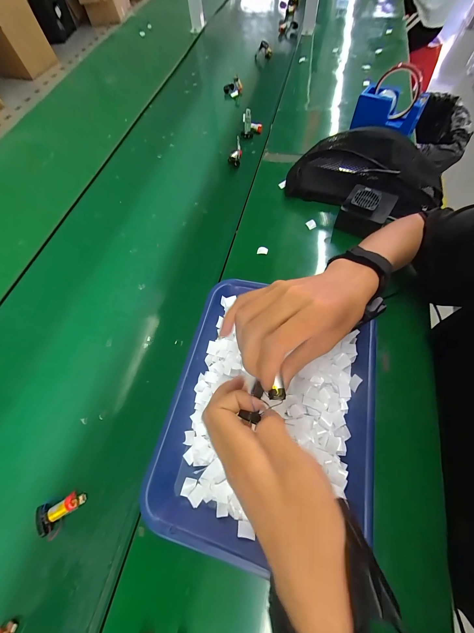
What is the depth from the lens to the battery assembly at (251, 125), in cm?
59.5
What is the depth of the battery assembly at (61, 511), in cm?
29.5
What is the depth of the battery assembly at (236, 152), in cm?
54.4
